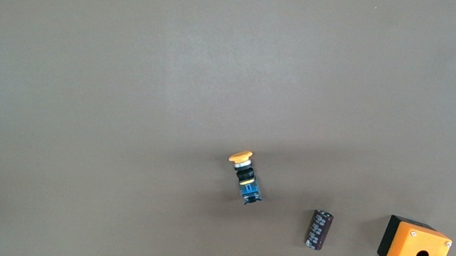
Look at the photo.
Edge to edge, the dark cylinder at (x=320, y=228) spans 3 centimetres.
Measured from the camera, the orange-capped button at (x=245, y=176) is 49 centimetres away.
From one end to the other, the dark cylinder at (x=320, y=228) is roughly 6 centimetres.
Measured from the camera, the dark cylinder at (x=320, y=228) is 51 centimetres away.
